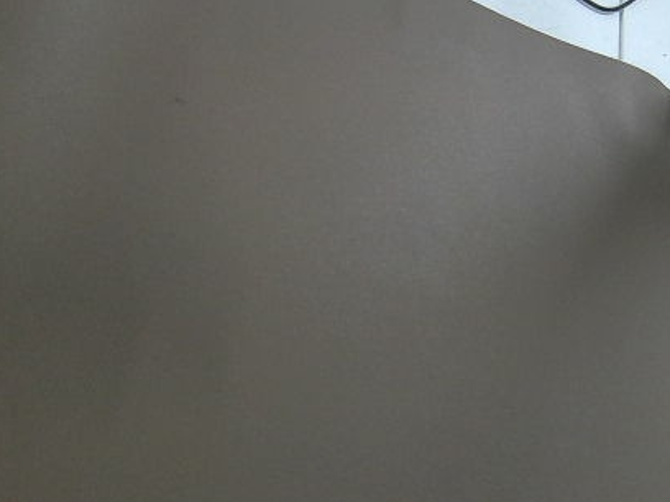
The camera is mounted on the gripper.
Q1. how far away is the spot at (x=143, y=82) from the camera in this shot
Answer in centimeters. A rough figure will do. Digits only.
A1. 30

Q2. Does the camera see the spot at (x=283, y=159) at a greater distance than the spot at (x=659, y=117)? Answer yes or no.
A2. no

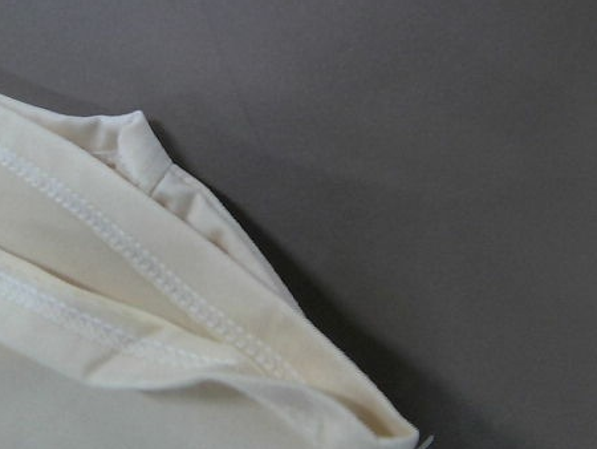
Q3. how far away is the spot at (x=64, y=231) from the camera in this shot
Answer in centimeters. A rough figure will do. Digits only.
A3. 20

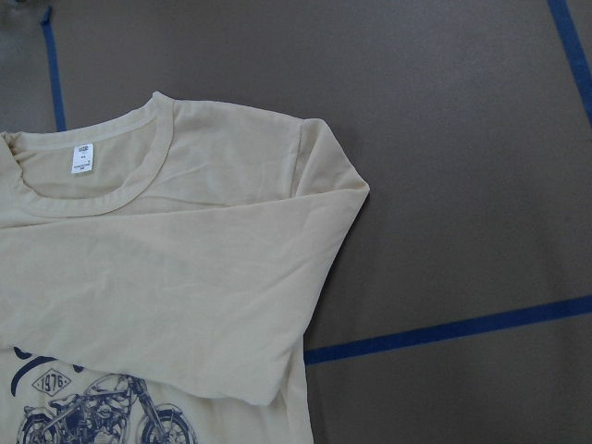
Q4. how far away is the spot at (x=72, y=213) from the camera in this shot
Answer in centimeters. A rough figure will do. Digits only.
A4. 37

